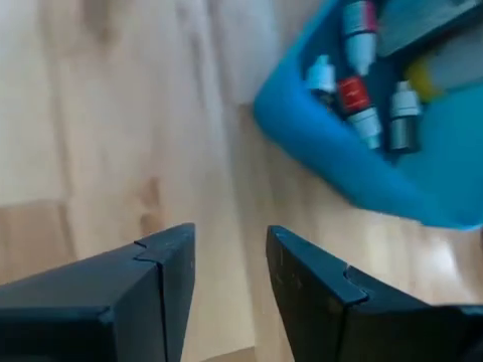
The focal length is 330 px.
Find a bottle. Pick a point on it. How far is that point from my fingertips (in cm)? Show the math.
Where the fingertips would meet: pixel (236, 236), depth: about 10.9 cm
Bottle: pixel (478, 56), depth: about 18.0 cm
Forward = object depth - fingertip depth = 18.0 - 10.9 = 7.1 cm
Right of the fingertips: about 14.2 cm
Down from the fingertips: about -8.8 cm
Total distance = sqrt(forward^2 + right^2 + down^2) = sqrt(7.1^2 + 14.2^2 + (-8.8)^2) = 18.2 cm
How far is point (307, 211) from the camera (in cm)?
21.1
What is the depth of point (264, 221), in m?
0.203
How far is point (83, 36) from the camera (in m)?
0.182
